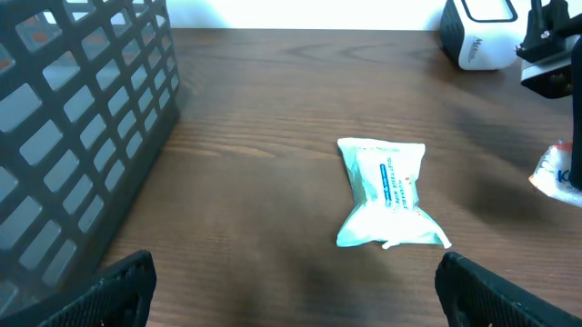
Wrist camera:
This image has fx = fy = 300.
1. Sideways, where's the packet at (386, 219) compared to the fingertips?
7.1 cm right
2. what's the forward distance to the packet at (386, 219) from the fingertips along the gripper's axis
approximately 10.9 cm
